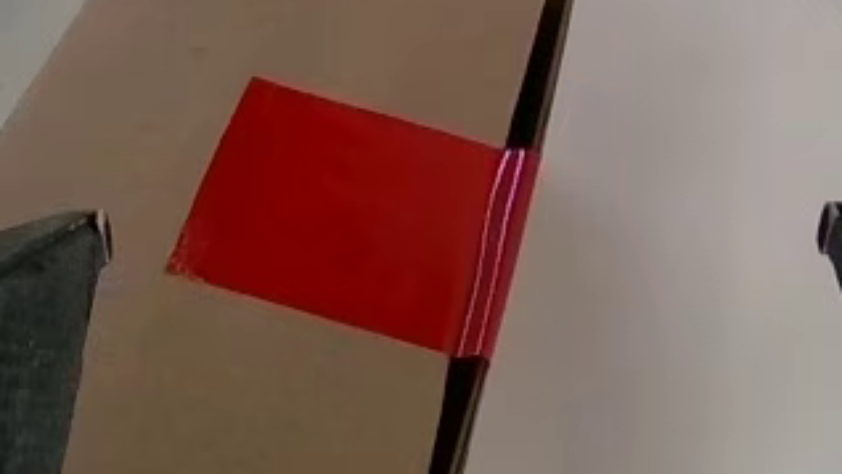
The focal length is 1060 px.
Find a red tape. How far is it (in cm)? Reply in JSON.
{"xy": [350, 215], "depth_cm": 18.2}
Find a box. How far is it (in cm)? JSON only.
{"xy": [300, 419], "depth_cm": 15.8}
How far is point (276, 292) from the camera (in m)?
0.171
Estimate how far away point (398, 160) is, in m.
0.191
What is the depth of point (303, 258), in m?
0.176
